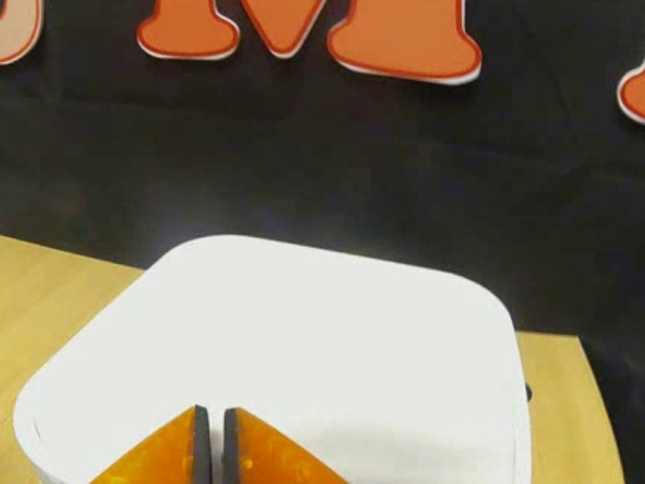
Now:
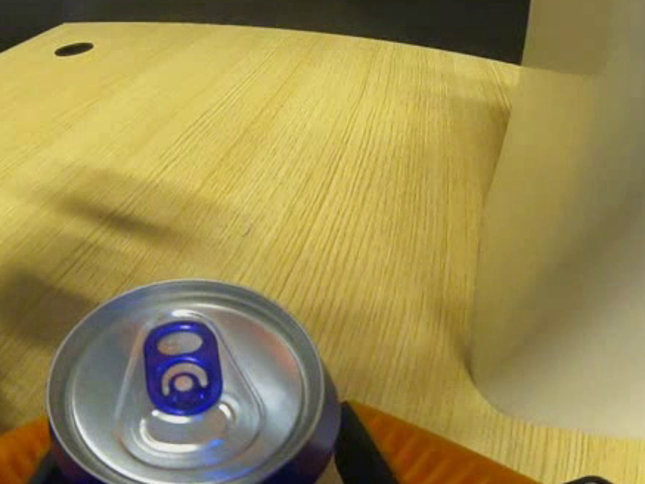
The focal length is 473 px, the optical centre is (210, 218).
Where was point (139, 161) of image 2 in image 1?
out of view
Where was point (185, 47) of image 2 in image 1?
[45, 284]
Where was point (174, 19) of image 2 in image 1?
[52, 243]
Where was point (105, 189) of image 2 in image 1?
out of view
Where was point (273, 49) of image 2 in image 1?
[107, 292]
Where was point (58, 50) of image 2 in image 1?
out of view
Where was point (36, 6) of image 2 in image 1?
out of view
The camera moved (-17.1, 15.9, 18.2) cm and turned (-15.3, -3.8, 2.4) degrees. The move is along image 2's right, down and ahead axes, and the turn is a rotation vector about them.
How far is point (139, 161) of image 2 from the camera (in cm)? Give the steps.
In image 1: out of view, so can't triangulate
Estimated depth ≈ 33.3 cm
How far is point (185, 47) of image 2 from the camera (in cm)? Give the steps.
In image 1: (45, 284)
Lens distortion: too large to triangulate
Estimated depth ≈ 50.9 cm
